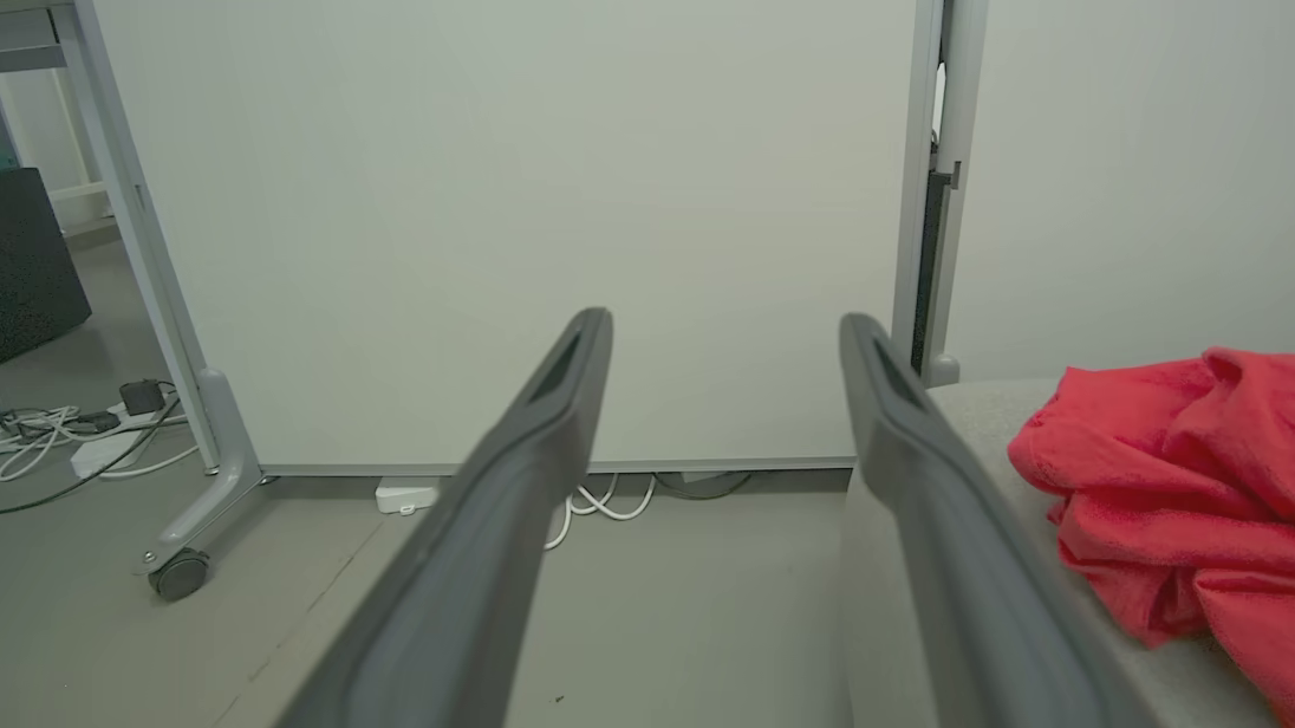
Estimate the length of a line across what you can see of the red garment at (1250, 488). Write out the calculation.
True size ≈ 13.5 cm
Edge pixels: (1250, 353), (1250, 677)
Size in the image = 677 - 353 = 324 px
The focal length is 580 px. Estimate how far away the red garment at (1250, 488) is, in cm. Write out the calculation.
Distance = focal length · true size / size in the image = 580 · 13.5 / 324 = 24.2 cm
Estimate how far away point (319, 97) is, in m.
0.670
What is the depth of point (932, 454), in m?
0.077
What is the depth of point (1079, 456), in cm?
27.8
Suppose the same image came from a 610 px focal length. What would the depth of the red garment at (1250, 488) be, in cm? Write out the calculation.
Distance = focal length · true size / size in the image = 610 · 13.5 / 324 = 25.4 cm
